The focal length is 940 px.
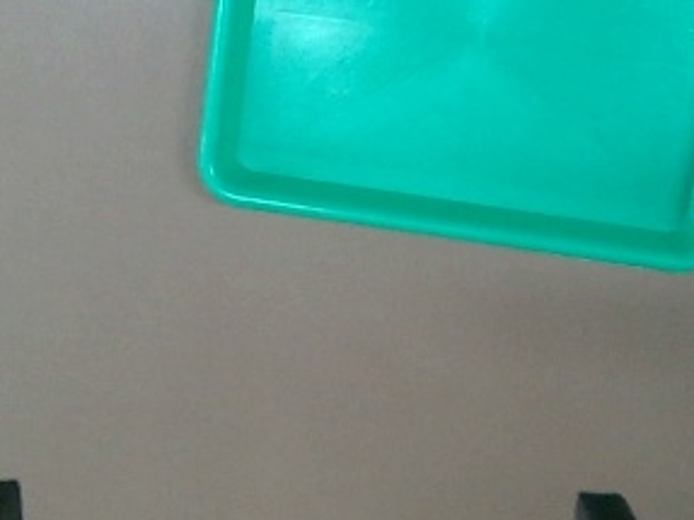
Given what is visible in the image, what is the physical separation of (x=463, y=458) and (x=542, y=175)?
0.204 m

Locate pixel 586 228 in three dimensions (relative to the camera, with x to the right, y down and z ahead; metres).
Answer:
(0.154, -0.021, 0.603)

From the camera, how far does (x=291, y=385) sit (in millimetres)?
655

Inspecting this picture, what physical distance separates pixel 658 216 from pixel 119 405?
0.390 meters

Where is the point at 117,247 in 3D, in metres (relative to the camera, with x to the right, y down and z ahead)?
(-0.156, -0.009, 0.641)

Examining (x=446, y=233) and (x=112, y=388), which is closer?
(x=446, y=233)

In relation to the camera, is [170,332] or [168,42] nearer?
[168,42]

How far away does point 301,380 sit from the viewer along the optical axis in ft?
2.146

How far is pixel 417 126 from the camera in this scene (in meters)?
0.605

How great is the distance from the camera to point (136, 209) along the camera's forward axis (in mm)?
634

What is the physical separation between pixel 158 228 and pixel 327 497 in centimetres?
22.3

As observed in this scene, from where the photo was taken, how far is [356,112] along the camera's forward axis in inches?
23.86

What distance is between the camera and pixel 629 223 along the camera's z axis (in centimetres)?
60.8

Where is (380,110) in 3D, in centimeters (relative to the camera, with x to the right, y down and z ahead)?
(2.2, -9.8, 60.4)

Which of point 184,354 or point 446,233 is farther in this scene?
point 184,354

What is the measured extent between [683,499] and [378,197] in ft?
0.973

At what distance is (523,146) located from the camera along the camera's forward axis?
0.602 meters

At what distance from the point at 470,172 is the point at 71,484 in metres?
0.362

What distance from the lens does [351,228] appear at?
62.5 cm

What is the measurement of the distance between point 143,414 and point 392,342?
0.603 feet

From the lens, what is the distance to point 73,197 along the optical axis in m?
0.635
